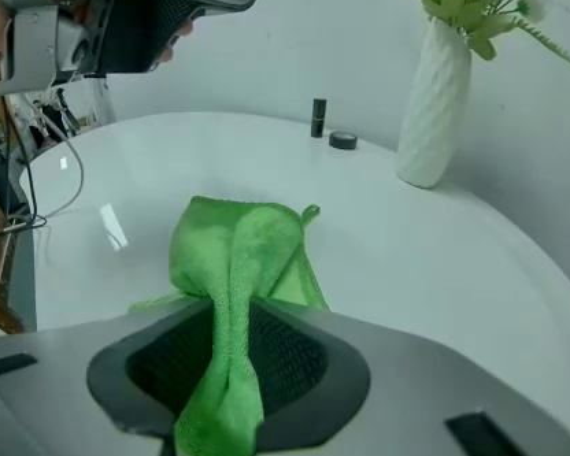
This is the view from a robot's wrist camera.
### In terms of depth, which comes first from the camera: the green cloth at (244, 243) or pixel (425, 228)?
green cloth at (244, 243)

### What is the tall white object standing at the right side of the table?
A vase with flowers and leaves

### Please estimate how far pixel (400, 271) lies from pixel (369, 92). Report lengths in cm.
35.7

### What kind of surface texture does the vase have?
Raised, twisting diamond-like facets

### Kindly provide the distance between pixel (330, 137) and the green cloth at (244, 243). Report lengths in cm.
30.7

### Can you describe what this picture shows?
A gripper holds a green cloth over a white table with a vase, a small dark cylinder and a black roll on it, while part of another device and a hand show at the upper left.

